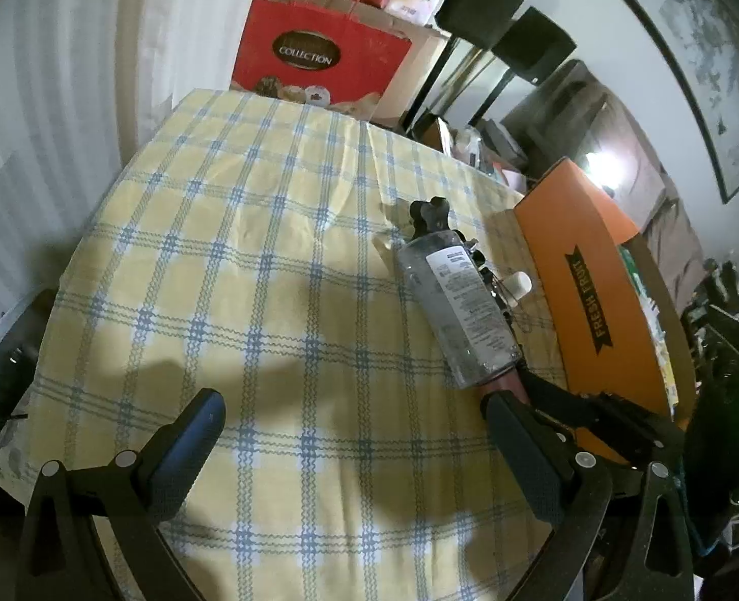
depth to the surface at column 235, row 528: 0.10 m
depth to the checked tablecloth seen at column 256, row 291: 0.16 m
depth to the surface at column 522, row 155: 0.84 m
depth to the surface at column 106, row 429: 0.09 m
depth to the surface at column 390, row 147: 0.28 m
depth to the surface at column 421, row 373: 0.17 m
